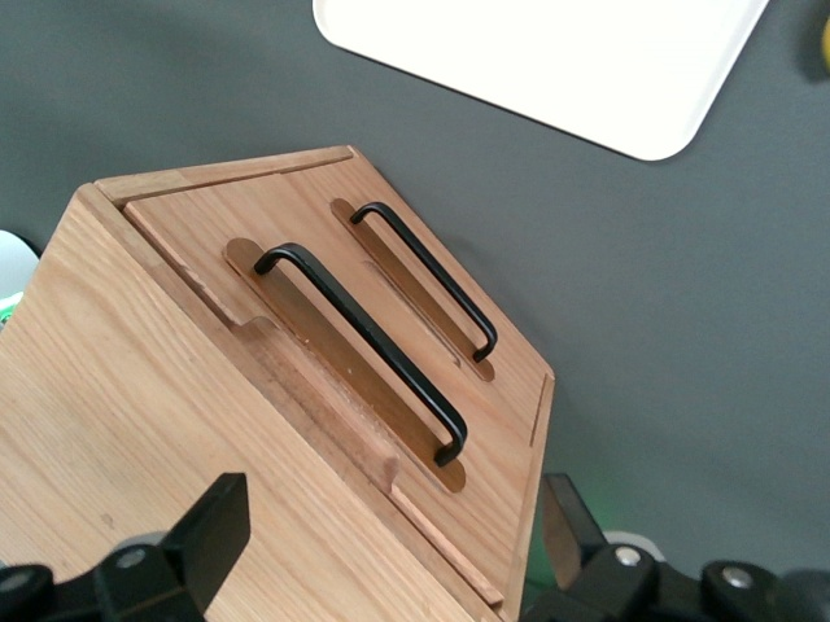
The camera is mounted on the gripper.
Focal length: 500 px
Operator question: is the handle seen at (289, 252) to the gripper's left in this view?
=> Yep
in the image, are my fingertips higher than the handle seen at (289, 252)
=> Nope.
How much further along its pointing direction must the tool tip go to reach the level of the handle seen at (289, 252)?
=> 0.144 meters from the fingertips.
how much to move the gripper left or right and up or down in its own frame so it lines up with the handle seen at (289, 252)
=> The gripper should go 0.067 meters left and 0.070 meters up.
